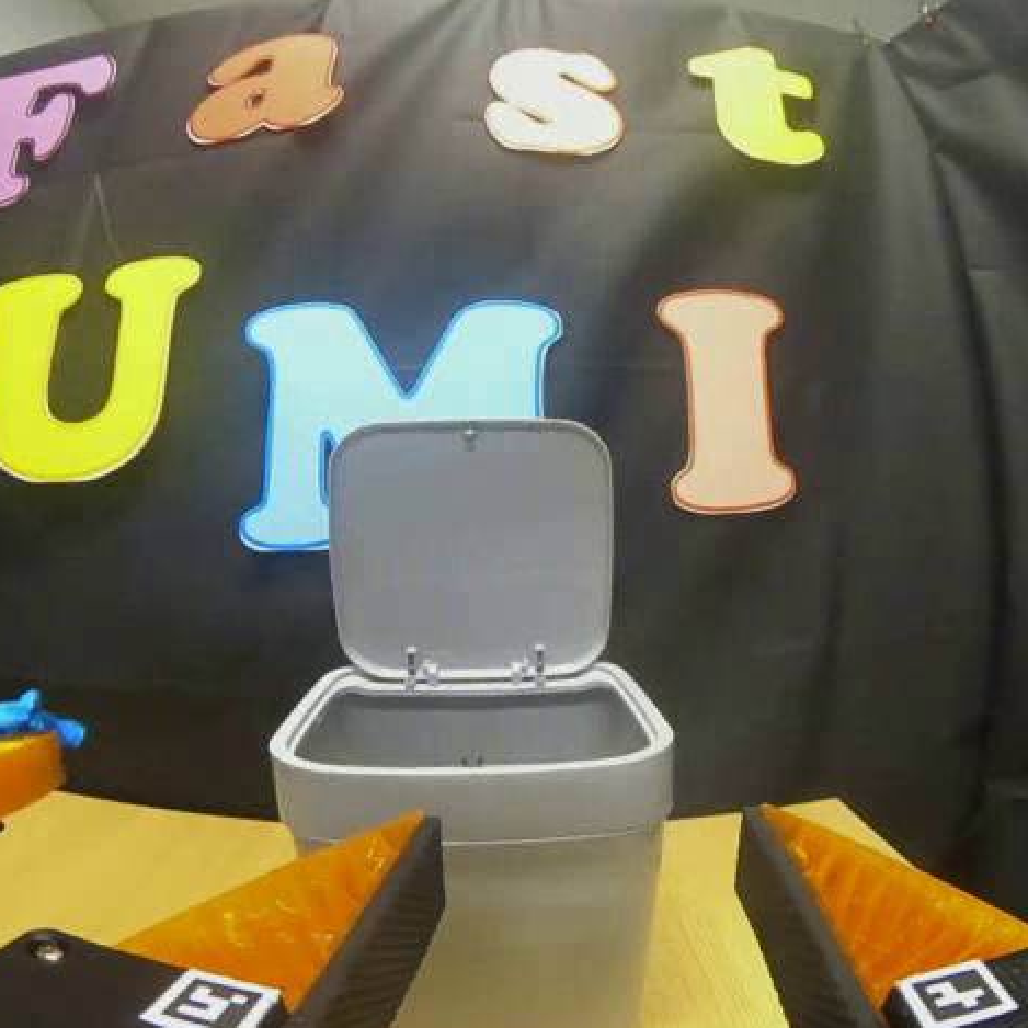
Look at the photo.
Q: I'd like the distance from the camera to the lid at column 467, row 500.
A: Close to 0.46m.
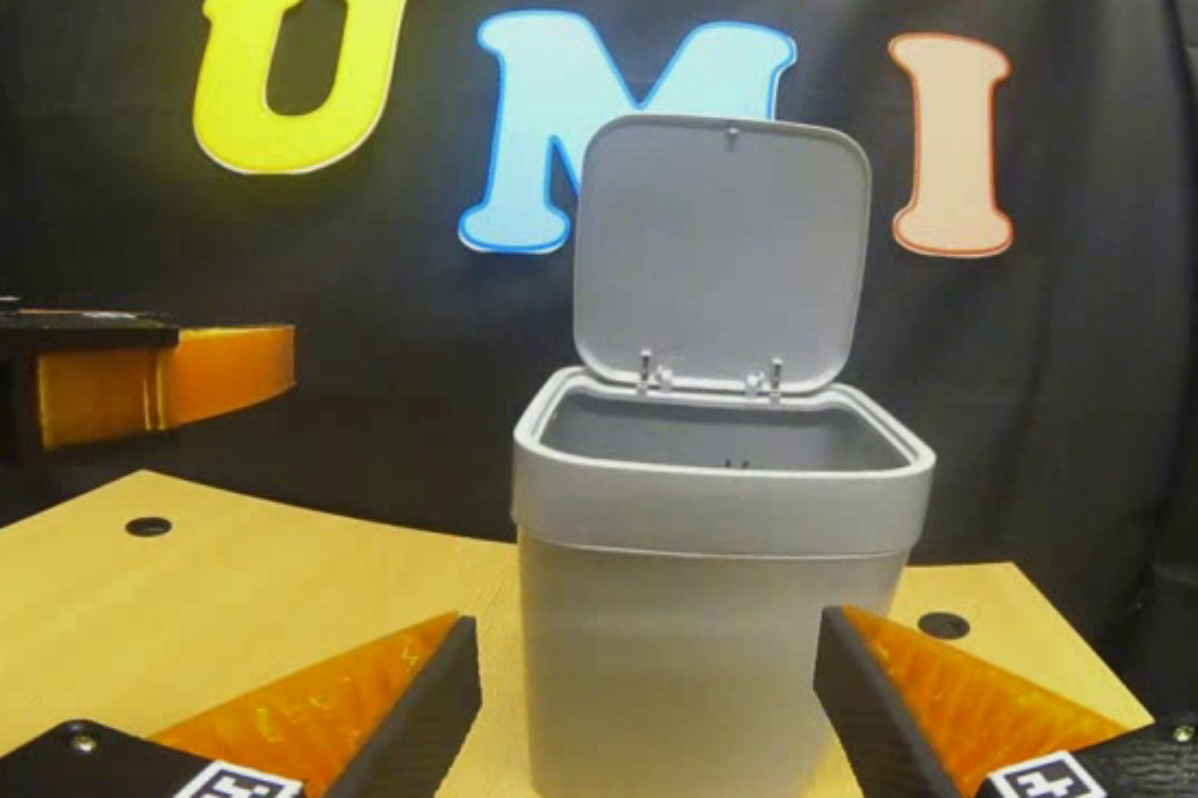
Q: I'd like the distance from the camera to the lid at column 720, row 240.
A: Close to 0.45m.
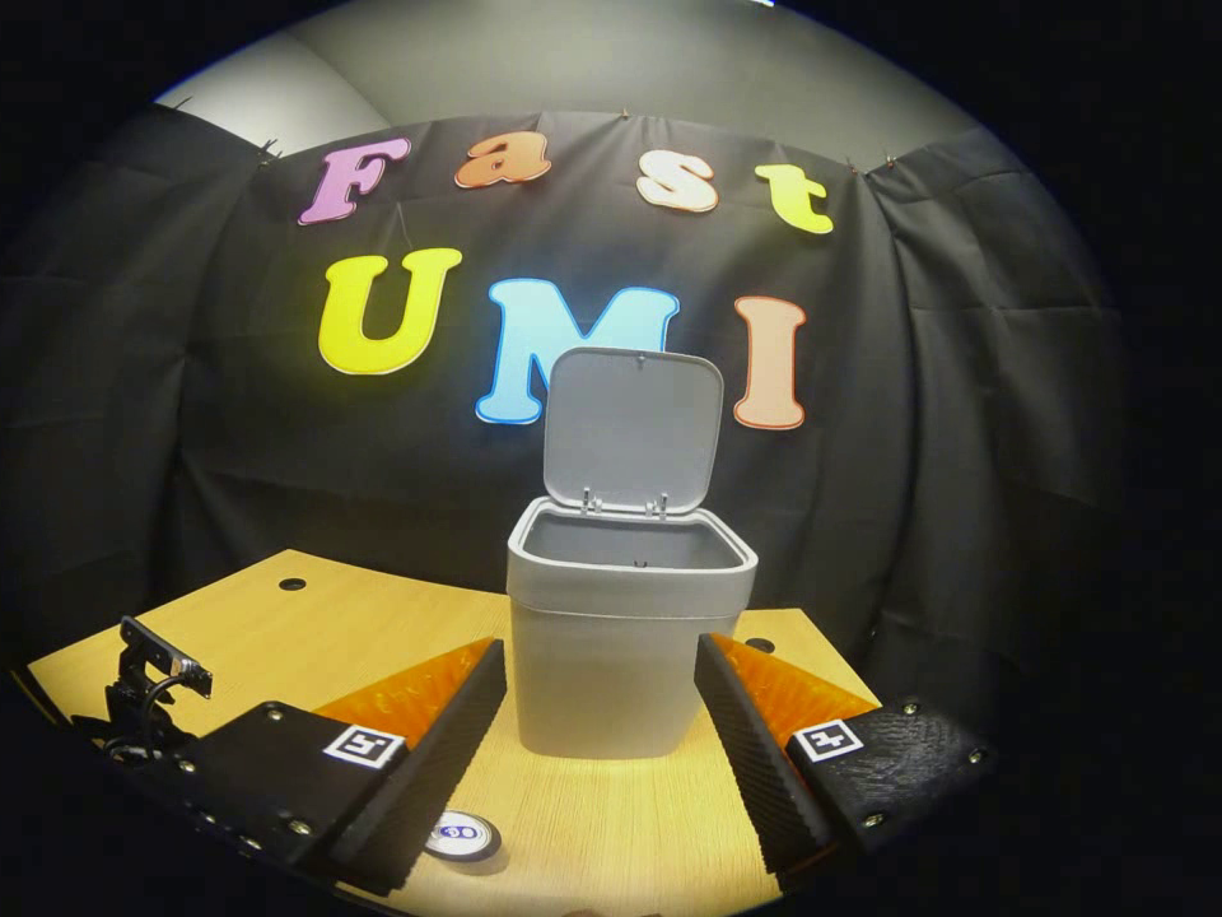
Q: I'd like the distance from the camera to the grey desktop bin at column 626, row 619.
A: Close to 0.28m.
